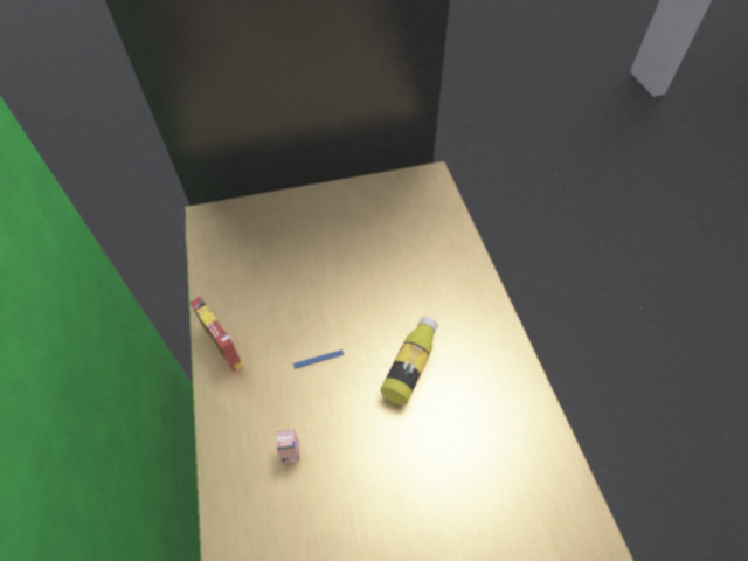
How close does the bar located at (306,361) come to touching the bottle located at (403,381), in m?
0.08 m
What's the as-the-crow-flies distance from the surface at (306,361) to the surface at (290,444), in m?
0.15 m
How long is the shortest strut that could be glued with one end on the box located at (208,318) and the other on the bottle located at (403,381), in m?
0.21 m
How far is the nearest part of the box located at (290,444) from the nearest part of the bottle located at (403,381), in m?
0.13 m
